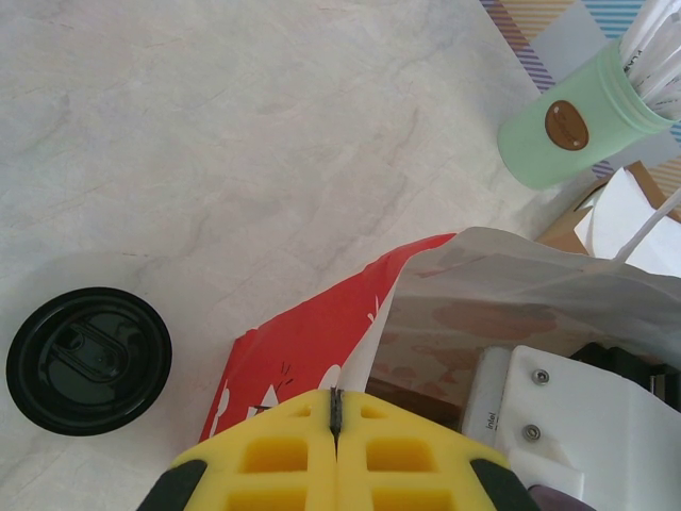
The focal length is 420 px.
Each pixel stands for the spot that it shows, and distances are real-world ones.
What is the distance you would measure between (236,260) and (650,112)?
40.9 cm

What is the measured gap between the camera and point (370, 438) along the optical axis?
71 millimetres

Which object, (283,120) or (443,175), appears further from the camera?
(443,175)

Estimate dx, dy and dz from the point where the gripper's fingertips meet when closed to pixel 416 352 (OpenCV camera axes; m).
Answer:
(0.044, 0.017, 0.134)

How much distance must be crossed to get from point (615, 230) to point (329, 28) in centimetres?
42.1

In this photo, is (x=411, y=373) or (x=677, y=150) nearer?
(x=411, y=373)

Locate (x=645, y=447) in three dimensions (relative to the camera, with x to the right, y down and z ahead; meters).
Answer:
(0.100, 0.061, 0.133)

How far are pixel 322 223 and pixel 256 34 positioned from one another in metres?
0.210

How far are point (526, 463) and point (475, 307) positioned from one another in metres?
0.078

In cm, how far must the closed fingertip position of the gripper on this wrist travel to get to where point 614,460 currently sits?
9.9

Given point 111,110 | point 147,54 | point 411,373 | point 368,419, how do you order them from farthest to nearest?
point 147,54 > point 111,110 > point 411,373 > point 368,419

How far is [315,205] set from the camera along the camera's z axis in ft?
1.295

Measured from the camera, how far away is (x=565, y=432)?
0.136 metres

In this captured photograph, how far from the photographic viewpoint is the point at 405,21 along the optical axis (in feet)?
1.729

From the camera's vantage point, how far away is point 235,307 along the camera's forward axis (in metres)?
0.337

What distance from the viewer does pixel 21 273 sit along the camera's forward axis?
0.284 metres

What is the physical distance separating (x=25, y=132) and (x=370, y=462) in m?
0.361

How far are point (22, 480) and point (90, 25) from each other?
0.352 meters

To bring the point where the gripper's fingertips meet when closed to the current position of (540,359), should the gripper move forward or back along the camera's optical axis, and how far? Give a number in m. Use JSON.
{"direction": "forward", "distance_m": 0.057}

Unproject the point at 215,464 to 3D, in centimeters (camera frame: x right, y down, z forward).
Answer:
(-1.8, 3.1, 6.3)

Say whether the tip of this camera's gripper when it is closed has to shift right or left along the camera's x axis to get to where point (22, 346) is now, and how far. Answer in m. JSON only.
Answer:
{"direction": "left", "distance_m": 0.185}

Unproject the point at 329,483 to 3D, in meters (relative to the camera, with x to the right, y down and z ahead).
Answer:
(-0.001, 0.032, 0.059)

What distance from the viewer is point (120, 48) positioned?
36.0cm

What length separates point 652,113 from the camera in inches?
15.49

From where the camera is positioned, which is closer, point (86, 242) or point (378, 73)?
point (86, 242)

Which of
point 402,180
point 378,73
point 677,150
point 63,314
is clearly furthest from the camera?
point 677,150

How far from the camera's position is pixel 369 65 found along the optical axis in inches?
18.82
